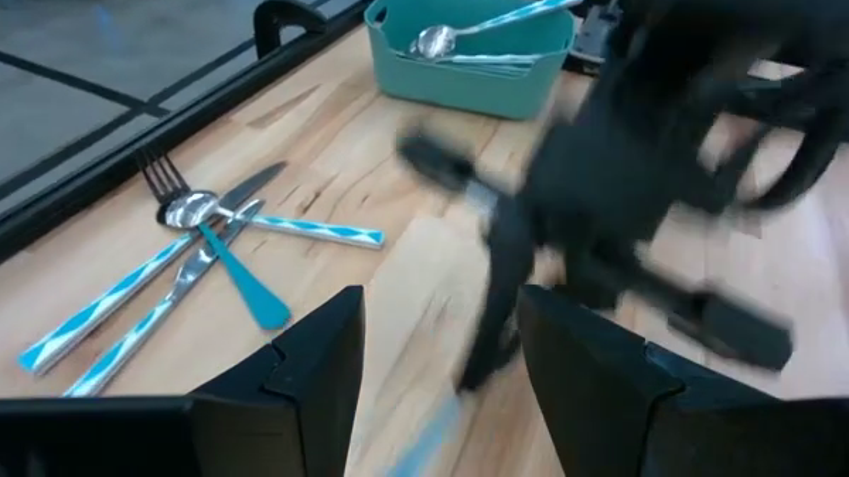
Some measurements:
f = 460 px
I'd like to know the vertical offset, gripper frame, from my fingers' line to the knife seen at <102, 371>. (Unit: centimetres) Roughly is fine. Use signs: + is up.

-11

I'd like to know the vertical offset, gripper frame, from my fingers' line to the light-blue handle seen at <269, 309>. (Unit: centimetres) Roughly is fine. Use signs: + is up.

-9

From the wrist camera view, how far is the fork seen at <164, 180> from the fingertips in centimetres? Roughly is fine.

34

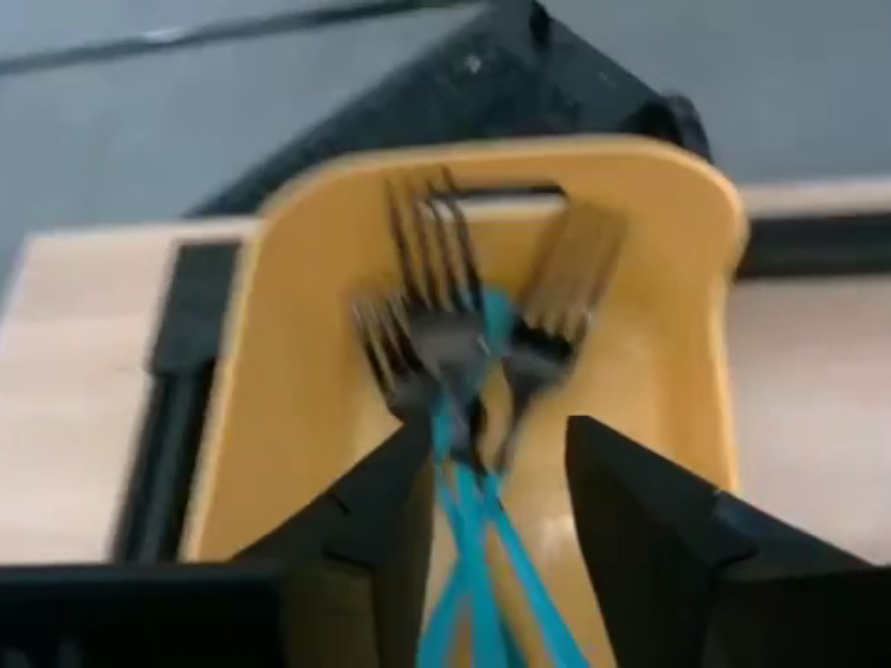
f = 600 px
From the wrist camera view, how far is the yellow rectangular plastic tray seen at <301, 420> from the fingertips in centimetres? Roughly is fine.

11

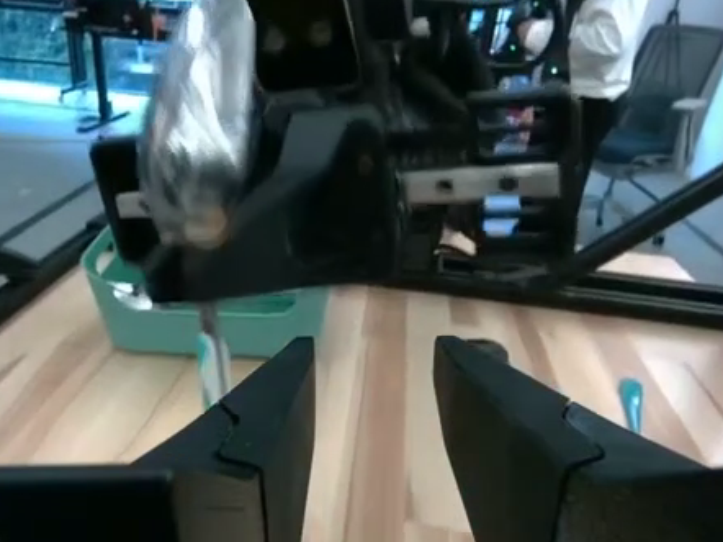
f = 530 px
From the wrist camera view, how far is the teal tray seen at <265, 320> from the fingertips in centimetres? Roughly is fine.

32

